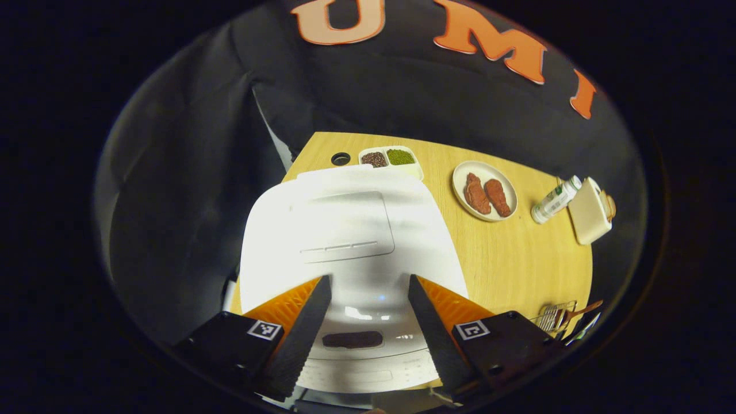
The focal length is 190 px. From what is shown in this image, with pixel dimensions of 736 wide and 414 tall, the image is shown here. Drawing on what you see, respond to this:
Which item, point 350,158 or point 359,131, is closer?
point 350,158

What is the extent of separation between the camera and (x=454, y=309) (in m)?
0.092

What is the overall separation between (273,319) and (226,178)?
81.5 cm

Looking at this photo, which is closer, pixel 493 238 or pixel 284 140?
pixel 493 238

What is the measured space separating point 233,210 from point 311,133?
584 mm

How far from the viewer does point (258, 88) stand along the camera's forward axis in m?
0.533

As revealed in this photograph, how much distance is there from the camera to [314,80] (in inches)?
19.82

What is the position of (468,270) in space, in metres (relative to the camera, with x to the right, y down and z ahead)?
(0.215, 0.149, 0.333)

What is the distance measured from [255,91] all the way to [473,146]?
94.8cm

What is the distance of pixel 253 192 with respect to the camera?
2.795ft

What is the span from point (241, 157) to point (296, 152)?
1.128 feet

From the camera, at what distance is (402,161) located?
0.500 meters

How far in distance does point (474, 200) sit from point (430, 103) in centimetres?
36.7

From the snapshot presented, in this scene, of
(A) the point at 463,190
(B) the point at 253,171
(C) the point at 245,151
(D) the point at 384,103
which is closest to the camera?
(A) the point at 463,190

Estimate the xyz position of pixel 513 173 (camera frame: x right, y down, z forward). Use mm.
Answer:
(510, -143, 487)

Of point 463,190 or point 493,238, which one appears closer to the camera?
point 493,238

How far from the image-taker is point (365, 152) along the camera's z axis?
535 millimetres

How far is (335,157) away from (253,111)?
544mm

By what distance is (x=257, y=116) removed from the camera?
25.72 inches

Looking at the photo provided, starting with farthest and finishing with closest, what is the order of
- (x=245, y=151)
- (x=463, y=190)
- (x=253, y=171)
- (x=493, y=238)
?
(x=253, y=171)
(x=245, y=151)
(x=463, y=190)
(x=493, y=238)

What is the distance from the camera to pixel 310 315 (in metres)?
0.101

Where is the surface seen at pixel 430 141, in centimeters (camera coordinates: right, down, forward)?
(23.1, -28.3, 61.1)

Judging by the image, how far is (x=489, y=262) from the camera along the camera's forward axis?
336mm
